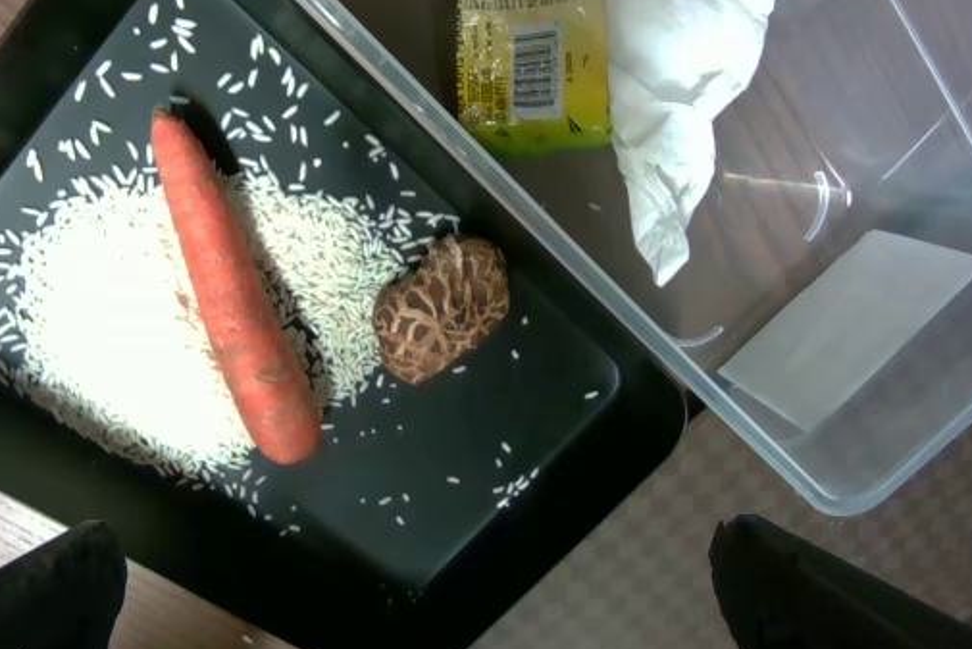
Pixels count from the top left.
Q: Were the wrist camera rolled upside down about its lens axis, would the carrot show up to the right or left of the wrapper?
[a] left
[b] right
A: [b]
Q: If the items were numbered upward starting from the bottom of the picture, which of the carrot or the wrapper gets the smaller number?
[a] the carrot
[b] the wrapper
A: [a]
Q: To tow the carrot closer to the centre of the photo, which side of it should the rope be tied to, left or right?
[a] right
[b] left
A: [a]
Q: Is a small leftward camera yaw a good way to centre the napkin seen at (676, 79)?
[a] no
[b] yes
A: [a]
